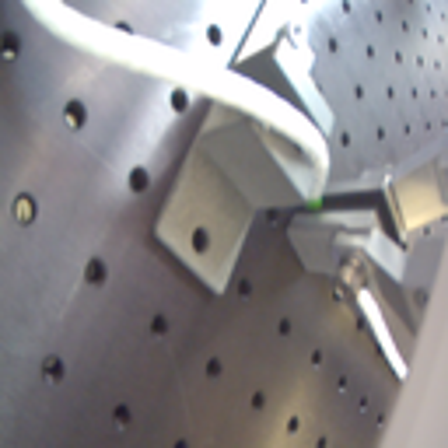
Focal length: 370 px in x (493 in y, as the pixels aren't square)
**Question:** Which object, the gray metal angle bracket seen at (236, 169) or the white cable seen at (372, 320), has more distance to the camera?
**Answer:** That would be the white cable.

